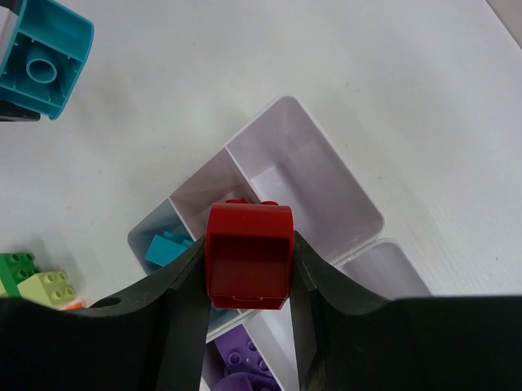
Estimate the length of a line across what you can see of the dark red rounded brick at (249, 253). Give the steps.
Physical size: about 4.3 cm
Edges: (248, 309), (250, 204)
Size in pixels = sqrt((250 - 248)^2 + (309 - 204)^2) = 105 px
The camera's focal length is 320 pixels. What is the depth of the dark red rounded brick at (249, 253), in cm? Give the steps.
Depth = focal length * physical size / size in pixels = 320 * 4.3 / 105 = 13.1 cm
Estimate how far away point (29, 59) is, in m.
0.160
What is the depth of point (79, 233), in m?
0.306
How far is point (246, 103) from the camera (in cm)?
32.3
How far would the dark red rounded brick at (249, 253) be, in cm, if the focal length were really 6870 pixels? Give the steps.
Depth = focal length * physical size / size in pixels = 6870 * 4.3 / 105 = 281.3 cm
